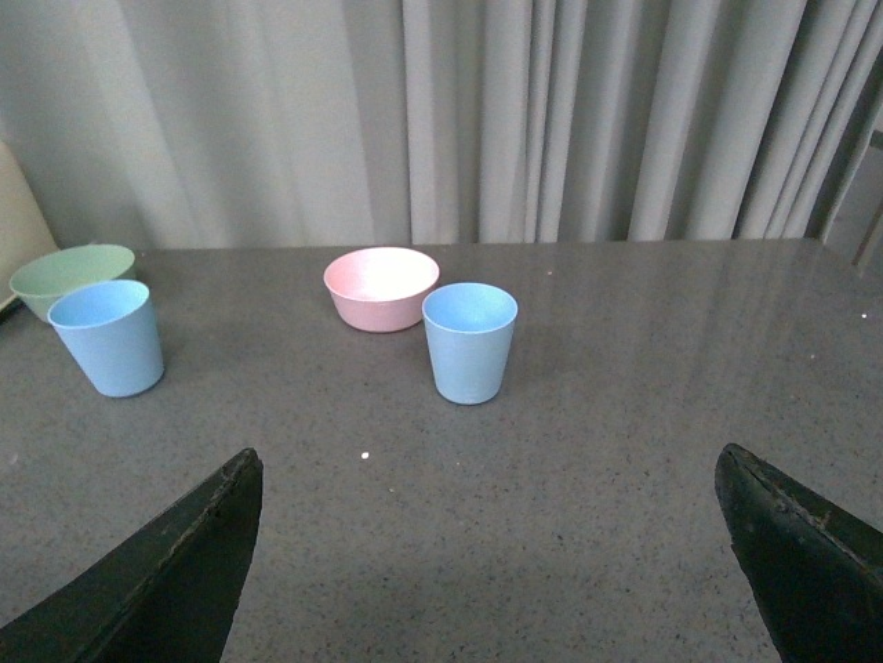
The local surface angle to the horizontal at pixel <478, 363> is 81°.
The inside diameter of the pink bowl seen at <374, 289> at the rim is 122mm.
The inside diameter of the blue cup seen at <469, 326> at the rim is 71mm.
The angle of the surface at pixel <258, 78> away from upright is 6°.
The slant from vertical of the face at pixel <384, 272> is 39°.
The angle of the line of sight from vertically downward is 58°.
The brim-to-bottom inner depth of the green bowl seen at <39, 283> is 23mm.
